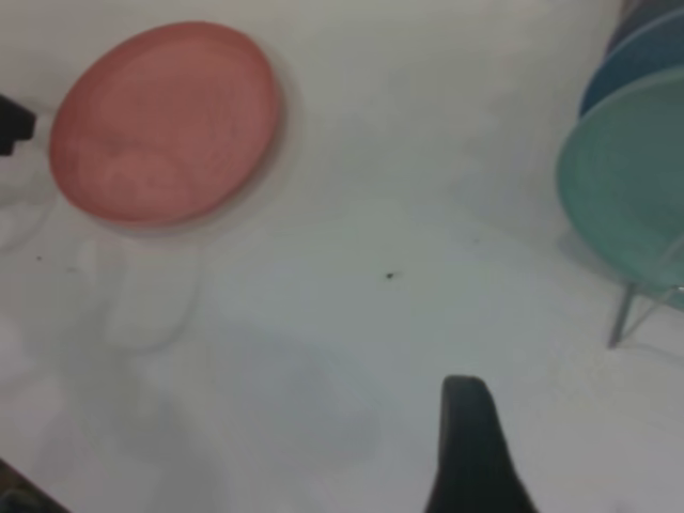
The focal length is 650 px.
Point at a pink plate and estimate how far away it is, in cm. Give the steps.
Position in the image: (165, 127)
Edge pixels: (64, 195), (267, 59)
Apparent span = √((267 − 64)² + (195 − 59)²) = 244 px
Actual span ≈ 20.5 cm
Depth = focal length × actual span ÷ apparent span = 650 × 20.5 ÷ 244 = 54.6 cm
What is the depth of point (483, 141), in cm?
49.4
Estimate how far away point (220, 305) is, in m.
0.483
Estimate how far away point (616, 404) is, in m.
0.390
